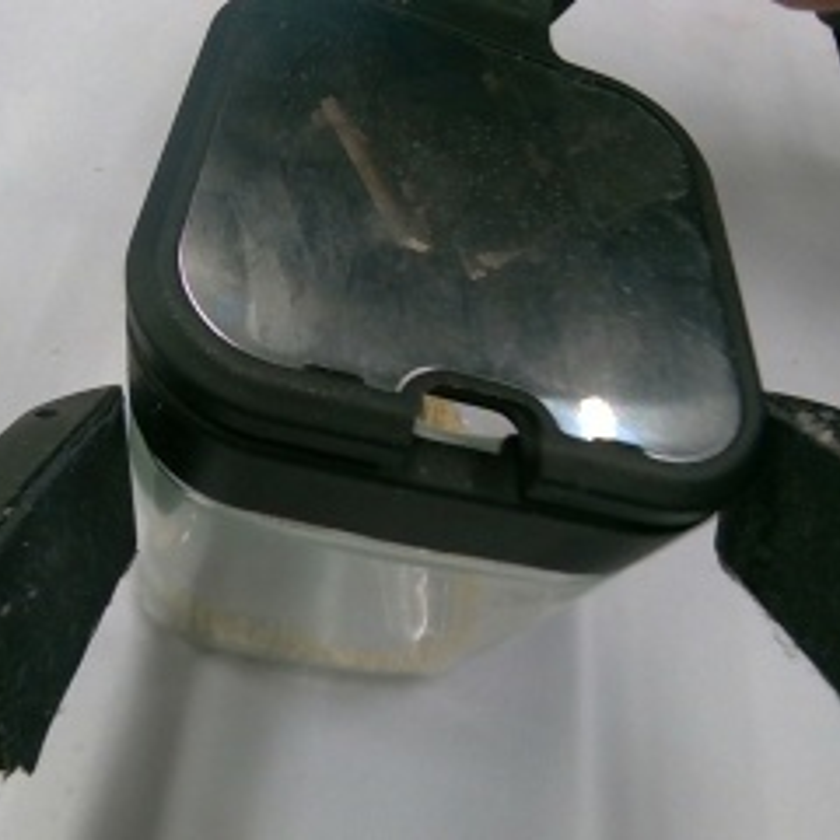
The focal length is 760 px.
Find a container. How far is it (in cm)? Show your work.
Pixel: (446, 404)
Edge pixels: (131, 336), (747, 336)
Span in the image = 747 − 131 = 616 px
True span ≈ 6.5 cm
Distance = focal length × true span ÷ span in the image = 760 × 6.5 ÷ 616 = 8.0 cm
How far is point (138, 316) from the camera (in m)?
0.075
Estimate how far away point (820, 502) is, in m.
0.080
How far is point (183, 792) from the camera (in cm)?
13.1
